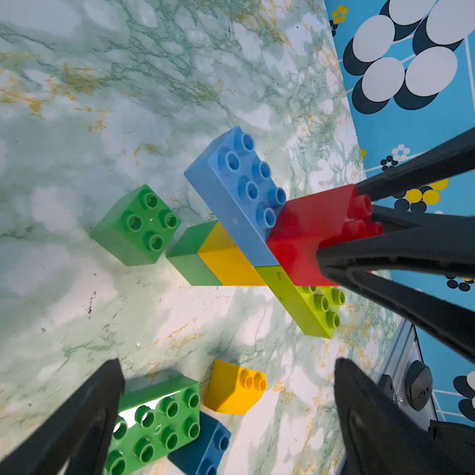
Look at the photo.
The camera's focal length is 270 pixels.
### The loose green square brick near (x=136, y=225) within 4 cm of the fingers' ends?
no

### The yellow brick near (x=225, y=258) within 3 cm of the fingers' ends?
no

### The lime brick near (x=312, y=304) within 10 cm of the fingers' ends?
yes

### The dark-green brick near (x=188, y=255) within 6 cm of the fingers' ends?
no

